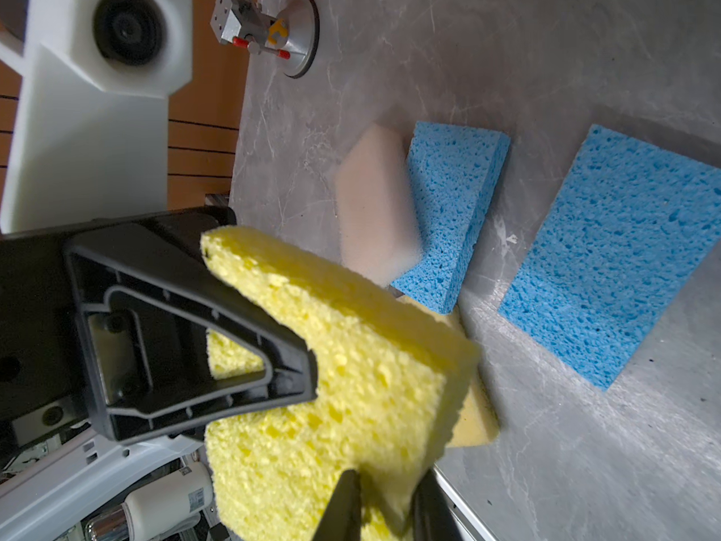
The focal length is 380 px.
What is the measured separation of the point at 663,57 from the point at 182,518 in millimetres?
881

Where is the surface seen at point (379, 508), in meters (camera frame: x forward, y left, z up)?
(0.093, -0.005, -0.055)

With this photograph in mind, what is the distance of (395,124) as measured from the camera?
32.2 centimetres

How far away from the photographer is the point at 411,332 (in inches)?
3.19

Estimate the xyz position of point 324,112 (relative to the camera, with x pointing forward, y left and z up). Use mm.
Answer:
(389, 35, 150)

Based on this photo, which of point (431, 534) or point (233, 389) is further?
point (233, 389)

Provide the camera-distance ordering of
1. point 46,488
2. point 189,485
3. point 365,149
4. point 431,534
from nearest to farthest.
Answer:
point 431,534 < point 365,149 < point 46,488 < point 189,485

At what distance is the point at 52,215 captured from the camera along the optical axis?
0.126 metres

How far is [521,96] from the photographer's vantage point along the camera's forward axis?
0.243 meters

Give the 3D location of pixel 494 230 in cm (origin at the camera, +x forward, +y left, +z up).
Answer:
(26.7, -9.6, 2.7)

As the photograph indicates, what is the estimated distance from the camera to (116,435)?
0.413ft

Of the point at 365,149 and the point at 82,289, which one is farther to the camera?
the point at 365,149

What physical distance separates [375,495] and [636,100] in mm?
228

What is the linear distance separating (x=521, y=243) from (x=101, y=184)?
0.230 meters

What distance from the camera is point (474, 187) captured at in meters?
0.250

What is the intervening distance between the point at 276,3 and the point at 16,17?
377 millimetres

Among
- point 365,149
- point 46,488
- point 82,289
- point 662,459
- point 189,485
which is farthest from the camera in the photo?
point 189,485

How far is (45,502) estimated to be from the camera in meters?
0.324

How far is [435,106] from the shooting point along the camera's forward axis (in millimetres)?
292

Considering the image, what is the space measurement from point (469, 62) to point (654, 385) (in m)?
0.227

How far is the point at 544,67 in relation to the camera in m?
0.230

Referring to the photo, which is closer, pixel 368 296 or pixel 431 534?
pixel 431 534

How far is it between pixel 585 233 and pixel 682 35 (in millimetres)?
101
